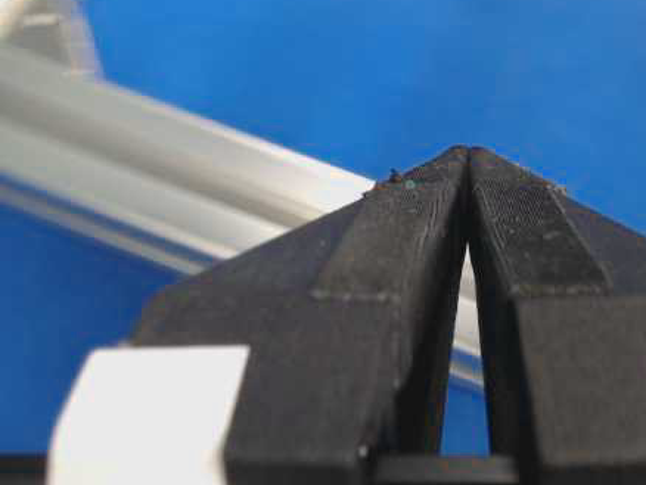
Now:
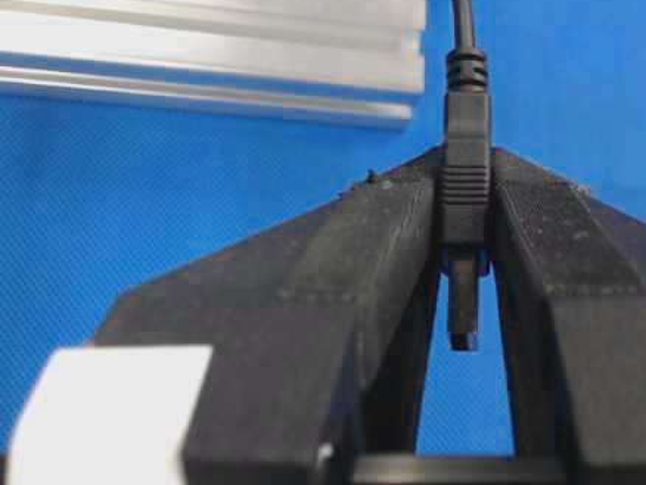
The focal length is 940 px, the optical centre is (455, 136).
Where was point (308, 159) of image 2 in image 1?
out of view
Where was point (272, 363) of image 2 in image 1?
on the gripper
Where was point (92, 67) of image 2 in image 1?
hidden
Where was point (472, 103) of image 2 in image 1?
out of view
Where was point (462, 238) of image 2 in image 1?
moved
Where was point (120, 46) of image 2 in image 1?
out of view
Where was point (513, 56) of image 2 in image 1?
out of view
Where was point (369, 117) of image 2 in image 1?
out of view
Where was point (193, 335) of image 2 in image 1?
on the gripper
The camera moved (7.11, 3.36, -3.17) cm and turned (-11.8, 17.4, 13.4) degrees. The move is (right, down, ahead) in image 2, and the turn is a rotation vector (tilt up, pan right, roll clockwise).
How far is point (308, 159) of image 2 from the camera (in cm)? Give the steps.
Match in image 1: out of view, so can't triangulate
Estimated depth ≈ 26.1 cm
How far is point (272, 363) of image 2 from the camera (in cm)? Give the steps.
Match in image 1: it moves with the camera, so can't triangulate
Estimated depth ≈ 6.8 cm
